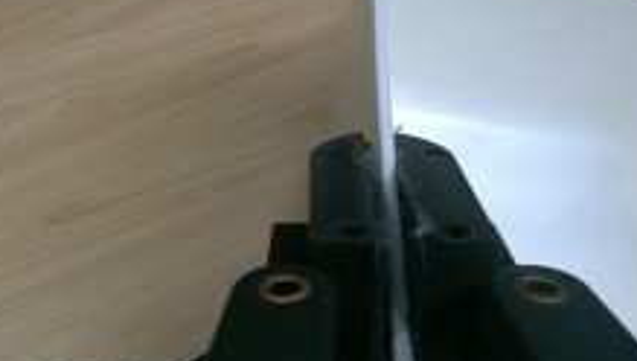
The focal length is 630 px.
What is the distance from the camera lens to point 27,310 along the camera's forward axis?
22.5 cm

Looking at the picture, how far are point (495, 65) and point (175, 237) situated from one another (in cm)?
16.0

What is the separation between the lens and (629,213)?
27.6 cm

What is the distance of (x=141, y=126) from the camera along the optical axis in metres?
0.293

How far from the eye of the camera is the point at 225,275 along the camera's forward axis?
24.7 centimetres

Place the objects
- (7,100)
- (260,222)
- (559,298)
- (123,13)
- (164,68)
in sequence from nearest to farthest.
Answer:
(559,298)
(260,222)
(7,100)
(164,68)
(123,13)

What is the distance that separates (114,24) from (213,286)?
6.85 inches

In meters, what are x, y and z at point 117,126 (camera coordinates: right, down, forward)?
(-0.093, -0.025, 0.291)

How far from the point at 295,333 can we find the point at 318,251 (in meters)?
0.015

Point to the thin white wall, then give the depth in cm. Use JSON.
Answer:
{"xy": [632, 112], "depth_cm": 28.4}

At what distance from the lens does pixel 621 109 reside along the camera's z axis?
11.23 inches

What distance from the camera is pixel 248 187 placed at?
0.915 feet

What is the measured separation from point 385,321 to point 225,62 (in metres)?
0.270

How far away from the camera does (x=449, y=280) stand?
78mm

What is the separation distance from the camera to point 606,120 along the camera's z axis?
0.290 meters

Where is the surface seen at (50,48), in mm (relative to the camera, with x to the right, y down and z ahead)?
(-137, -68, 321)

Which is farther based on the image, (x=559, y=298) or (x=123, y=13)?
(x=123, y=13)

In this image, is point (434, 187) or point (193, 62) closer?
point (434, 187)
